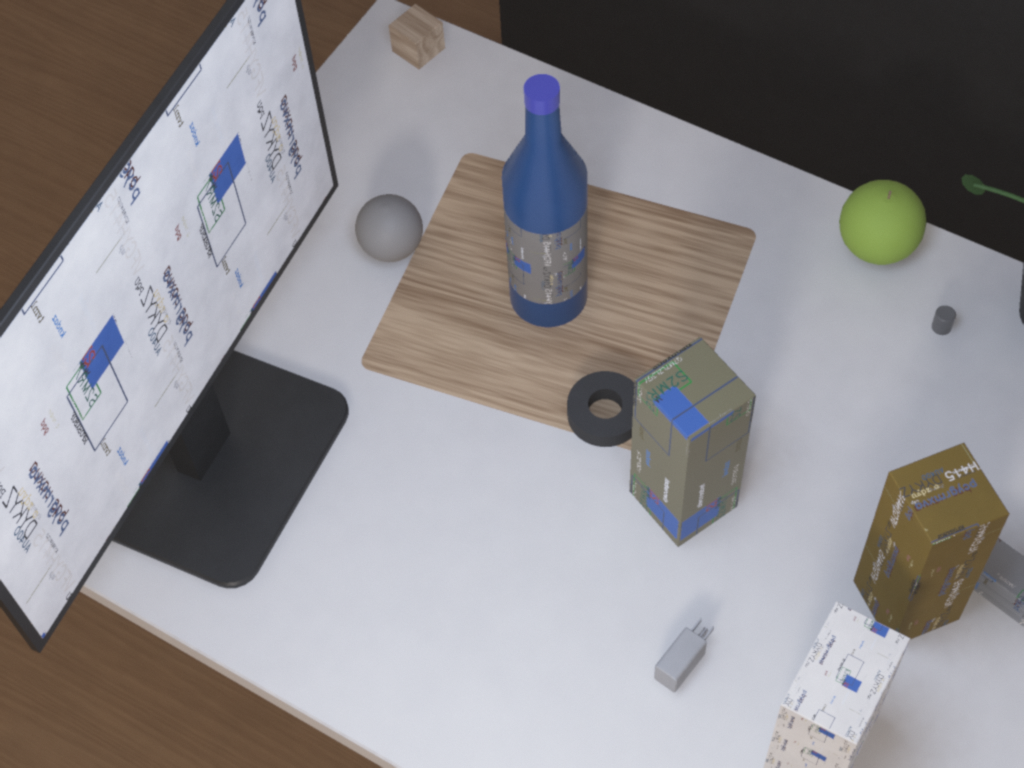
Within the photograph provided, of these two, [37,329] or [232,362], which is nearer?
[37,329]

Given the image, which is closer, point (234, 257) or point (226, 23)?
point (226, 23)

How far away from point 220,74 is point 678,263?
1.802 feet

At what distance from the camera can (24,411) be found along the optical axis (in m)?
1.170

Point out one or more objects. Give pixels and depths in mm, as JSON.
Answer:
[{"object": "monitor", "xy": [166, 330], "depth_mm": 1330}, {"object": "ball", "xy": [389, 228], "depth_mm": 1600}]

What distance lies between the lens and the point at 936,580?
4.336 feet

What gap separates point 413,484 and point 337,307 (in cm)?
21.3

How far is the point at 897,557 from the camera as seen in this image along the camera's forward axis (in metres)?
1.330

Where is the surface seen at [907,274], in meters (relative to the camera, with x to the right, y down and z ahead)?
(0.386, -0.107, 1.622)

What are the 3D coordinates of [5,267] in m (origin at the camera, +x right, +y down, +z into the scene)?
(-0.747, -0.172, 2.452)

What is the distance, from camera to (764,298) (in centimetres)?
161.4

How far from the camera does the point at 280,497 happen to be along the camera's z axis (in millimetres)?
1508

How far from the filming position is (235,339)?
146.0 centimetres

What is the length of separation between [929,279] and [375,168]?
569 mm

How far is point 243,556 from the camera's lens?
4.851 feet

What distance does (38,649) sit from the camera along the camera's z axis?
1.316 m

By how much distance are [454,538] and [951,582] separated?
0.434 metres

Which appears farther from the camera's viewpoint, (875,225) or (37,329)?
(875,225)
